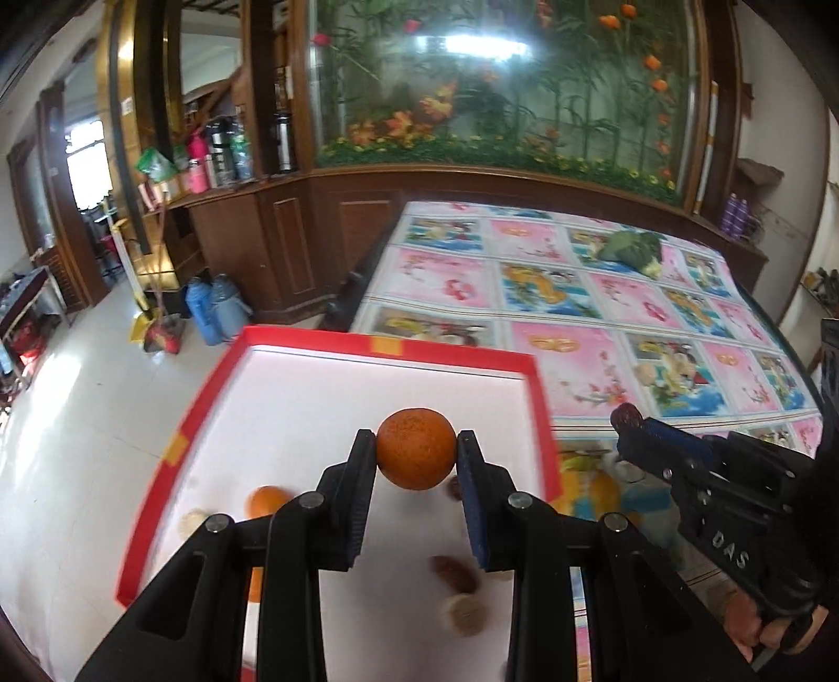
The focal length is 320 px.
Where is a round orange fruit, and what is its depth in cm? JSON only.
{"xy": [415, 441], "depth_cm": 10.9}
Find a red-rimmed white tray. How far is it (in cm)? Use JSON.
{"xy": [281, 411], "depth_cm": 23.3}
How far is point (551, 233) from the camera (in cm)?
51.7
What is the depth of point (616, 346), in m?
0.310
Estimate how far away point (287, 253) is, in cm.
135.6
